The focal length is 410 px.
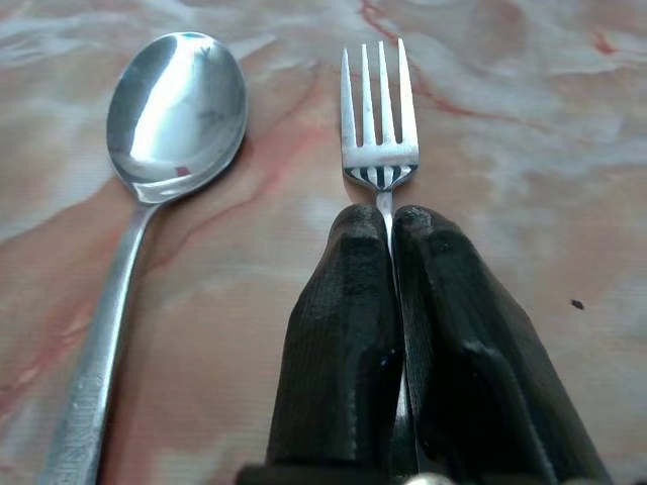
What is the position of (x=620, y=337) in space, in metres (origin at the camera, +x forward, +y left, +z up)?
(0.094, -0.068, -0.023)

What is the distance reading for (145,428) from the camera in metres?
0.08

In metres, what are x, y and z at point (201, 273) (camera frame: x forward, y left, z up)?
(0.103, 0.030, -0.009)

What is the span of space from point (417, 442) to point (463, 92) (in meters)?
0.12

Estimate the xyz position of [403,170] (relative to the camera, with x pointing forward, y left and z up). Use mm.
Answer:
(124, -24, 20)

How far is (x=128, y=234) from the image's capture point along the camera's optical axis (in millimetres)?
105

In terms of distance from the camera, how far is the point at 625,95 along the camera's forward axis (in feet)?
0.50

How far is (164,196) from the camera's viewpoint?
11.1cm

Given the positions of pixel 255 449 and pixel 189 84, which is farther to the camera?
pixel 189 84

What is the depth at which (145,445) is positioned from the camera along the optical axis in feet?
0.25

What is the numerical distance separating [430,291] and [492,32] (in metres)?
0.15

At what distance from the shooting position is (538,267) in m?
0.10

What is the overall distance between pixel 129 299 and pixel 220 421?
0.04 metres

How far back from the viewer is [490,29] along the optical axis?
0.18 metres

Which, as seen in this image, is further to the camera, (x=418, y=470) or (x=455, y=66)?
(x=455, y=66)

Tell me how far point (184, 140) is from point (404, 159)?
0.07m

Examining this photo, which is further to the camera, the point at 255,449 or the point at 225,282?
the point at 225,282

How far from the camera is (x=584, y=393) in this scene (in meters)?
0.09

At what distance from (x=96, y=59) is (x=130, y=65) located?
34 mm

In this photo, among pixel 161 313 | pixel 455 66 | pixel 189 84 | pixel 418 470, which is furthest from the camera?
pixel 455 66

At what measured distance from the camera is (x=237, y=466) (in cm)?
8.0

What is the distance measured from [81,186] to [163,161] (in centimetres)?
2.4

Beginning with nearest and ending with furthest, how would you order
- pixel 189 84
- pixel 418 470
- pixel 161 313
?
pixel 418 470
pixel 161 313
pixel 189 84
